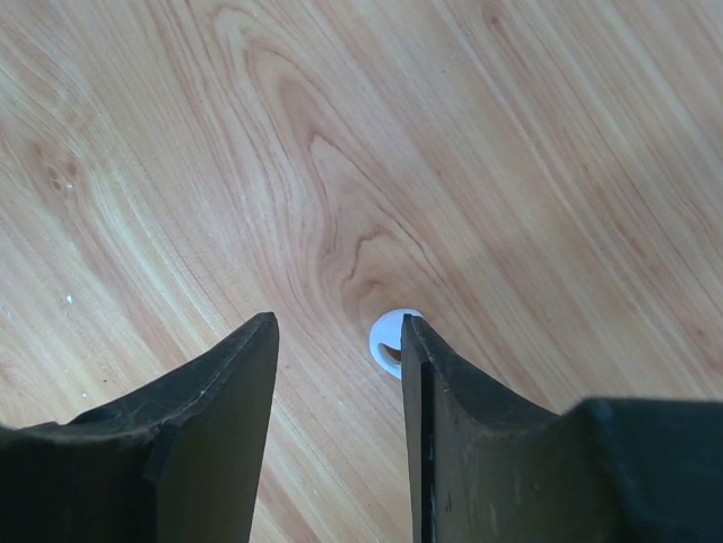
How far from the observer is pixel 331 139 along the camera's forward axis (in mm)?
169

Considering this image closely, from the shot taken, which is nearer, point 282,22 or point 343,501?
point 282,22

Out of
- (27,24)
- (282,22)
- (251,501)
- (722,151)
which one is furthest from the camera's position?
(27,24)

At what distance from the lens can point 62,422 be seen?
23.6 cm

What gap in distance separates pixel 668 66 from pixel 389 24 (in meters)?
0.083

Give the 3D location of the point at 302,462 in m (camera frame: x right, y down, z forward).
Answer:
(-0.025, 0.080, 0.203)

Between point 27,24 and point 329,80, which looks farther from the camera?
point 27,24

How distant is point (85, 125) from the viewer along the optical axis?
7.64 inches

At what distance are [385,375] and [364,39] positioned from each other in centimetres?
11.9

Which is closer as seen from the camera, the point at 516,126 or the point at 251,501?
the point at 251,501

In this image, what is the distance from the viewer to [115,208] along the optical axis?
19.9 cm

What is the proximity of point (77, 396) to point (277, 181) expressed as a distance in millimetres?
149

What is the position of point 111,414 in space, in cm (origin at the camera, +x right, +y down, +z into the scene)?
(-3.8, 2.2, 7.3)

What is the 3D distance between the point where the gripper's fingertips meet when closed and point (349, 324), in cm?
3.4

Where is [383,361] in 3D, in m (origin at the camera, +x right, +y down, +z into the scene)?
(0.008, 0.034, 0.183)

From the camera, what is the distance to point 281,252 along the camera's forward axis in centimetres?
18.4

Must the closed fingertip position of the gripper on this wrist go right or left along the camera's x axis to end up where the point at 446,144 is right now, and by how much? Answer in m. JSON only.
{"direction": "right", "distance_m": 0.037}

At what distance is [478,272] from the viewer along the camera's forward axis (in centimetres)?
16.6

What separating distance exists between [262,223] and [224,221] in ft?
0.054

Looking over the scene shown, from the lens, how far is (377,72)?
0.160m

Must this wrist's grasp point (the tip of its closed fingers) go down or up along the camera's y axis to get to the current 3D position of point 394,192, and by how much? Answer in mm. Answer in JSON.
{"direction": "up", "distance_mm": 44}

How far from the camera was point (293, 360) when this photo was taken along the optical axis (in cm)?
19.3

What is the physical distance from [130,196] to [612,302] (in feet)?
0.605

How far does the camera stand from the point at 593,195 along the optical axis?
0.152 metres

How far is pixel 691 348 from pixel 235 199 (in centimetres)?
16.4

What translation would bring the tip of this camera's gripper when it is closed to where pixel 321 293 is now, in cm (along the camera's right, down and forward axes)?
(-0.6, -0.9, 3.4)

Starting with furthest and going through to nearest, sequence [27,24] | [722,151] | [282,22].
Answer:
[27,24], [282,22], [722,151]
